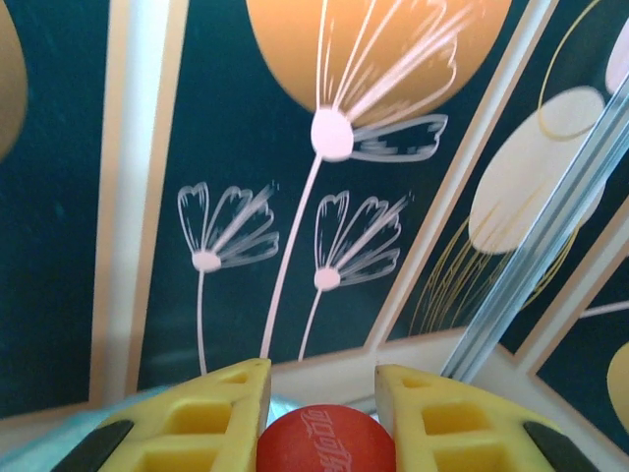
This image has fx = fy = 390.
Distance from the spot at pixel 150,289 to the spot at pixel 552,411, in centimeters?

64.5 cm

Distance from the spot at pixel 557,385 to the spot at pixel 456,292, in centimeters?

22.3 cm

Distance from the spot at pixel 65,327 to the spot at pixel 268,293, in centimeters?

18.6 cm

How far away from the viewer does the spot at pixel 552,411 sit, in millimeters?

623 mm

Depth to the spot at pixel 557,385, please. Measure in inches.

24.3 in

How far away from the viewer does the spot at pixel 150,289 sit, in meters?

0.342 m

